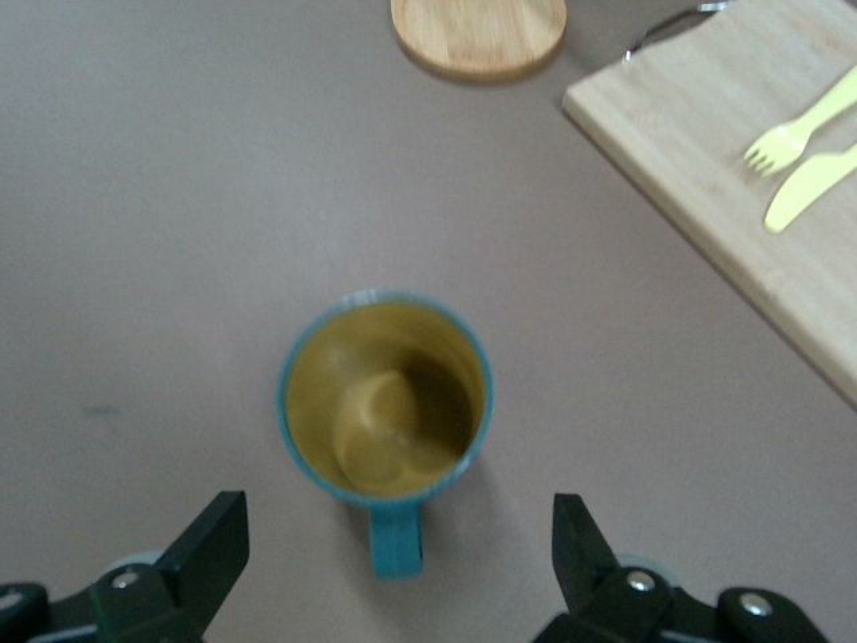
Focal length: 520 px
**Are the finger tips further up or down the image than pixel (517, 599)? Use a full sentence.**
In the image, the finger tips appear further up.

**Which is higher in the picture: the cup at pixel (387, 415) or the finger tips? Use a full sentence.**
In the picture, the cup at pixel (387, 415) appears higher than the finger tips.

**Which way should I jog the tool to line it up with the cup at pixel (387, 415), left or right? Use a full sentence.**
To grasp the cup at pixel (387, 415), the jaws have to slide left.

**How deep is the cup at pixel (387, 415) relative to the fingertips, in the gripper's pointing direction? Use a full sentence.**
For the fingertips to be even with the cup at pixel (387, 415), the arm must advance 12.4 centimeters.

